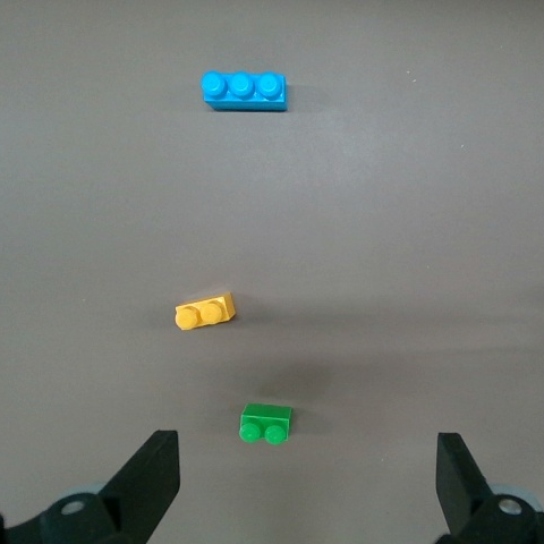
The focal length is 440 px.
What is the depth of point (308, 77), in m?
0.544
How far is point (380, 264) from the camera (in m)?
0.580
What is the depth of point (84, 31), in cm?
52.9
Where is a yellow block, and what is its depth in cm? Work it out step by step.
Pixel: (194, 314)
Endpoints: (176, 319), (233, 305)
Apparent size = √((233 - 176)² + (319 - 305)²) = 59 px
True size ≈ 7.0 cm
Depth = focal length × true size / apparent size = 440 × 7.0 / 59 = 52.2 cm
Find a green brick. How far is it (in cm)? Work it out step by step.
Pixel: (268, 422)
Endpoints: (240, 421), (290, 426)
Apparent size = √((290 - 240)² + (426 - 421)²) = 50 px
True size ≈ 6.4 cm
Depth = focal length × true size / apparent size = 440 × 6.4 / 50 = 56.3 cm
